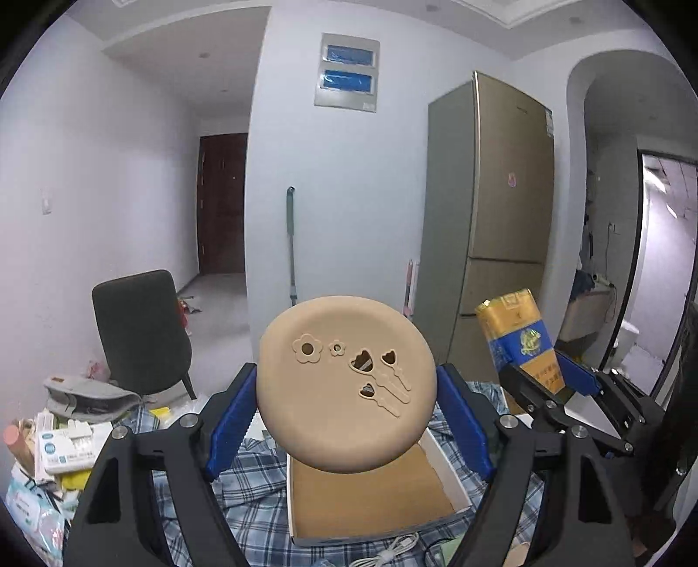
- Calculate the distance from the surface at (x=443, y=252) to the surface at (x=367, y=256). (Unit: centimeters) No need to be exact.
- ~41 cm.
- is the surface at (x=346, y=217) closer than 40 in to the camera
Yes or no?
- No.
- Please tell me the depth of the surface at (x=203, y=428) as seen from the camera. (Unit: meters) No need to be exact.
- ~0.07 m.
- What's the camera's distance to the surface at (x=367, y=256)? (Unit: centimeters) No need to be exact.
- ~142 cm.
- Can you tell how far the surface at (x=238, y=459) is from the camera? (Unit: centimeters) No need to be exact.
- ~32 cm.
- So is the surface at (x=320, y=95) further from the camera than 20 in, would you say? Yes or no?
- Yes.
